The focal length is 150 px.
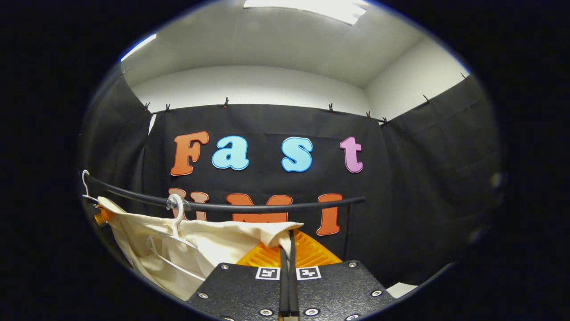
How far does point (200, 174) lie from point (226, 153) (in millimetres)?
222

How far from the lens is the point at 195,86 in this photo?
99.9cm

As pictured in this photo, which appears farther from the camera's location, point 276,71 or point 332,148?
point 276,71

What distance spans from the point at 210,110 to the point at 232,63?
129.8 centimetres

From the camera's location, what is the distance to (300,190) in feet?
2.52

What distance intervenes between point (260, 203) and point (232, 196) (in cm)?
16.8

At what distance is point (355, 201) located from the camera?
33.9cm

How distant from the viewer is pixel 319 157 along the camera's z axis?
832 mm

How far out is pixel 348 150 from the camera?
865 millimetres

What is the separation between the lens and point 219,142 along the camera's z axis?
80.1cm

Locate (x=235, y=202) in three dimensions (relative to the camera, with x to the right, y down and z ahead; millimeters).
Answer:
(-281, 241, 733)

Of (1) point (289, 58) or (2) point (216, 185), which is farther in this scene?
(1) point (289, 58)

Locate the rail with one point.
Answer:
(267, 208)

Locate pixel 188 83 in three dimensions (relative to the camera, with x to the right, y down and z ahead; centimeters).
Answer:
(-100.2, -94.2, 96.2)

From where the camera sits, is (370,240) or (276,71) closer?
(370,240)

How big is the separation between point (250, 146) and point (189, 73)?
1360mm

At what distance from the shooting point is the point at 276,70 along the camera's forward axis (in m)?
1.57

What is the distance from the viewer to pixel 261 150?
32.02 inches
